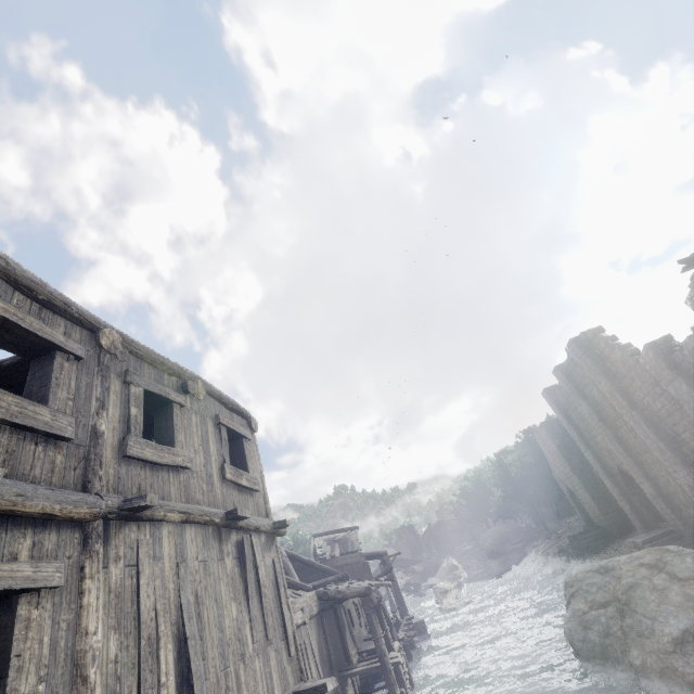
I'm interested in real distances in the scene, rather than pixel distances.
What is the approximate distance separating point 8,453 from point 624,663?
1801 centimetres

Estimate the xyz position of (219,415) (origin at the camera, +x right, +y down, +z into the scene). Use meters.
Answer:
(-2.74, 1.48, 7.47)

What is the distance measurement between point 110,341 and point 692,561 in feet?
57.9

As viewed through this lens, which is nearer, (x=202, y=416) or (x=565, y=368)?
(x=202, y=416)

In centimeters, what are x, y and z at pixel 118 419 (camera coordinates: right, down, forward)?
(-327, 103, 496)

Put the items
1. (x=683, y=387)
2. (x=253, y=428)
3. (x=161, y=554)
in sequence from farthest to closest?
1. (x=683, y=387)
2. (x=253, y=428)
3. (x=161, y=554)

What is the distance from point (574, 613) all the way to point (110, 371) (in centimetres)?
1941

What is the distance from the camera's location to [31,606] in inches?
118

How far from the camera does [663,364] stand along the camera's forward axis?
55.8 feet

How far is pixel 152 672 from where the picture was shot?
3.68 metres

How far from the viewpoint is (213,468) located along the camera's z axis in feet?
21.6

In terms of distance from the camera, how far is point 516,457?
46625mm

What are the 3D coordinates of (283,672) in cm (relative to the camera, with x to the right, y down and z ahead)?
(-109, 558, 594)

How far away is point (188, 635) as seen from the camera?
4.27 meters

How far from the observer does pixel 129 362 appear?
18.8 feet

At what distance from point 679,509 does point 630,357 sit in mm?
10175

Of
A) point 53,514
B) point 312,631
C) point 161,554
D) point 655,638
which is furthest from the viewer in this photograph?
point 312,631

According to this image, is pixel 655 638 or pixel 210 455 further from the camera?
pixel 655 638

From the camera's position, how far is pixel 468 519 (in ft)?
220

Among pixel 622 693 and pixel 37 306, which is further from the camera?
pixel 622 693

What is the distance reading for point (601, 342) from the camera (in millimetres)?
21391

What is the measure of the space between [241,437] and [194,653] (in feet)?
14.2

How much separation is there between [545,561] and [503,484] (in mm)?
16304
